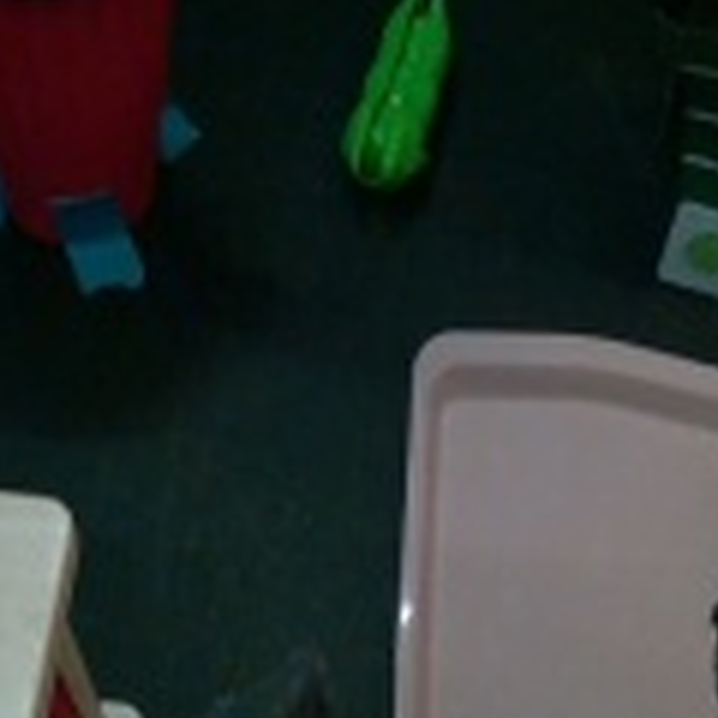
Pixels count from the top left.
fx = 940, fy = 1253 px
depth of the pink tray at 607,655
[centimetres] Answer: about 33.1 centimetres
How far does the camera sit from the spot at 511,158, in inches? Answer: about 17.6 inches
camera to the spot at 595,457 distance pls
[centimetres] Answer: about 36.8 centimetres
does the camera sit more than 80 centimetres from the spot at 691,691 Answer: no
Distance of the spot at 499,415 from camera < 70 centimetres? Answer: yes
